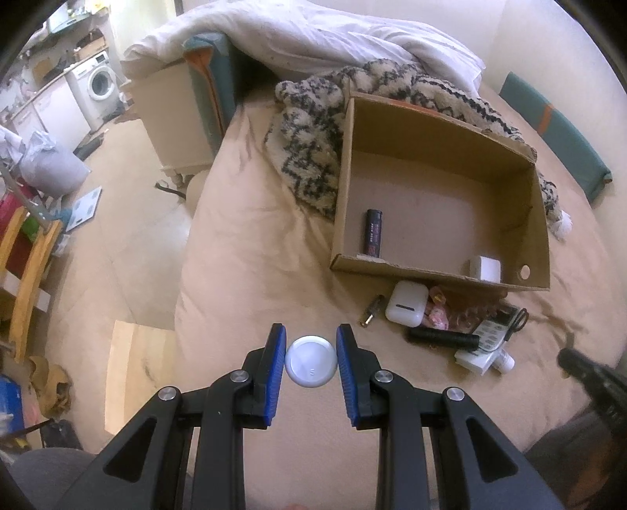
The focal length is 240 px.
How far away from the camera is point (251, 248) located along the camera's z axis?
30.5cm

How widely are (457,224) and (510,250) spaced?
0.106 m

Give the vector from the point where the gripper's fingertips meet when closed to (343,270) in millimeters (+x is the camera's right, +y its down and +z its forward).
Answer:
(38, -27, 157)

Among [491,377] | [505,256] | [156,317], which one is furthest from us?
[156,317]

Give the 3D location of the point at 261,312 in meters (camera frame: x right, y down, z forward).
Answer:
(-0.056, 0.055, 0.266)

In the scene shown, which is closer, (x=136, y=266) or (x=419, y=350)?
(x=419, y=350)

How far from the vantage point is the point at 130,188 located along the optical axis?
1.013 meters

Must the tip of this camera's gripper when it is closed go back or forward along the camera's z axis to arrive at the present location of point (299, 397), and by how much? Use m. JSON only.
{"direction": "forward", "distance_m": 0.096}

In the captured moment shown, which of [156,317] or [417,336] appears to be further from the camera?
[156,317]

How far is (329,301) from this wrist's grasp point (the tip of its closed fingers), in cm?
14.8

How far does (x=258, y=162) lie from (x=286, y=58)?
273mm

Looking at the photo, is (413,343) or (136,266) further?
(136,266)

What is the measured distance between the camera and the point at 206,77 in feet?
1.144

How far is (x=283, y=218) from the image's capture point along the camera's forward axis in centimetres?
32.8

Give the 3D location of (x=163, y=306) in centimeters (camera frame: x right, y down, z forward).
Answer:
(-54.7, 15.7, 76.3)

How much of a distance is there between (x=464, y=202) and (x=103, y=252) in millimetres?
1333

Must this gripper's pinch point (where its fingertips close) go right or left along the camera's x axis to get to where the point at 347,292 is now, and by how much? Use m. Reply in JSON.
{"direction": "right", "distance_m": 0.042}

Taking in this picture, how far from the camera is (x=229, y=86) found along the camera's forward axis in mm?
411

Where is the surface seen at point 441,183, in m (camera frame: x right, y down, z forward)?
(0.203, -0.126, 0.326)

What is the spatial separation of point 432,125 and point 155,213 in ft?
3.700

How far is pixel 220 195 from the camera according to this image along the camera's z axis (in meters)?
0.350

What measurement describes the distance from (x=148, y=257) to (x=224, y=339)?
2.758 ft

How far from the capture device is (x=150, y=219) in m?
0.927

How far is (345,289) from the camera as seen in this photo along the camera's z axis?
0.931ft

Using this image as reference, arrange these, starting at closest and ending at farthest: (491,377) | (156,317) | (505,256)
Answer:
(491,377) < (505,256) < (156,317)

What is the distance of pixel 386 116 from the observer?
0.816 feet

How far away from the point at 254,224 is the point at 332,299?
14.7 cm
